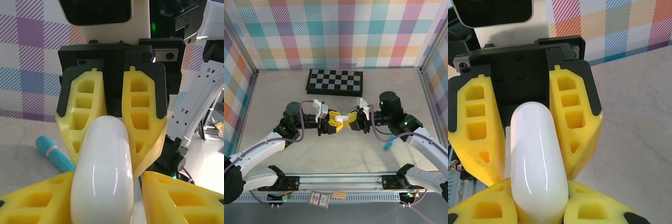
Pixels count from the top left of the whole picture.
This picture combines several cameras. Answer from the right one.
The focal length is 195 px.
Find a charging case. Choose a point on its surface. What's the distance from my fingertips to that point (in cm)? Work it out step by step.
Where the fingertips would meet: pixel (540, 192), depth ≈ 9.3 cm
Charging case: pixel (538, 163), depth ≈ 6.9 cm
Forward = object depth − fingertip depth = 6.9 − 9.3 = -2.4 cm
Right of the fingertips ≈ -0.1 cm
Down from the fingertips ≈ -1.9 cm
Total distance = √(forward² + right² + down²) = √((-2.4)² + (-0.1)² + (-1.9)²) = 3.1 cm
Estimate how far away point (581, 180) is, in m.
0.403
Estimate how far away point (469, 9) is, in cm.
10.0
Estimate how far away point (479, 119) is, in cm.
10.2
